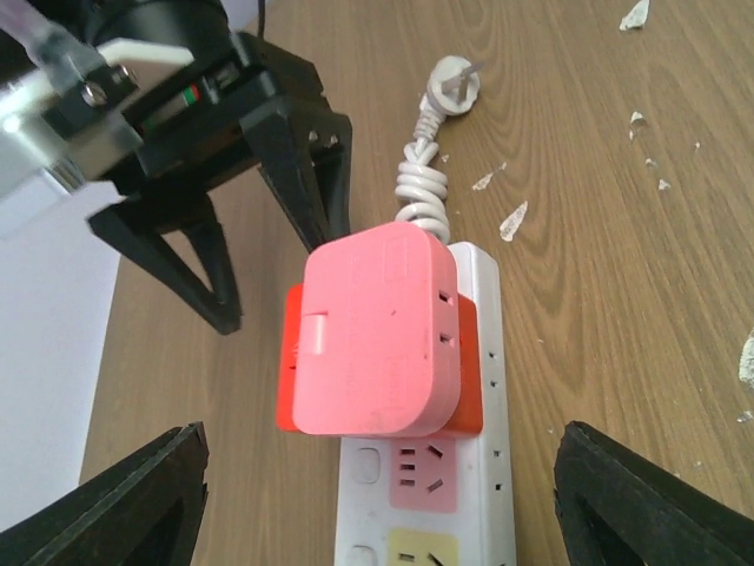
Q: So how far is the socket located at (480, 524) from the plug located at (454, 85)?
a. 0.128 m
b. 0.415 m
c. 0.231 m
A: c
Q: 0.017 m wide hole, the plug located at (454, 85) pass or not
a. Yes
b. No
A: b
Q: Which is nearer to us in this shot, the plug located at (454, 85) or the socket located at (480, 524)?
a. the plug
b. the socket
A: b
